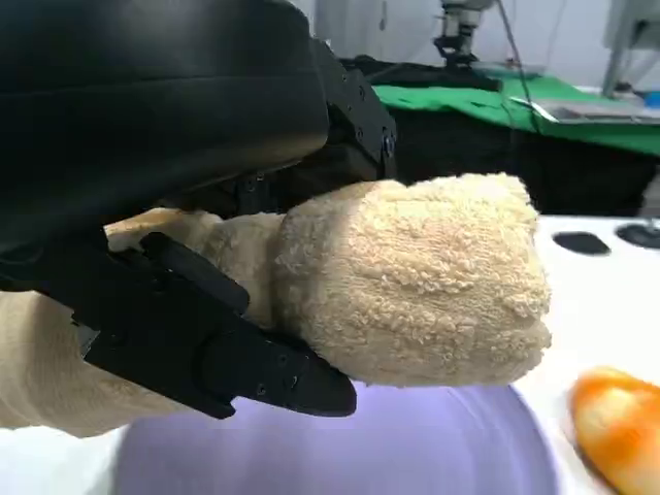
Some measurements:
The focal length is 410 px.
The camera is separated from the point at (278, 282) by 11.0 cm.
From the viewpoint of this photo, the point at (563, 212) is 69.1 cm away.
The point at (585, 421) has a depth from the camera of 20.0 cm.
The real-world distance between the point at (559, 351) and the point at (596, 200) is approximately 52.5 cm.
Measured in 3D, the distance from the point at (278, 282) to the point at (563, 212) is 71.2 cm.
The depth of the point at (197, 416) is 20.9 cm.
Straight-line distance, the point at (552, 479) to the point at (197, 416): 16.7 cm.
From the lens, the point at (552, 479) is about 16.7 cm away.
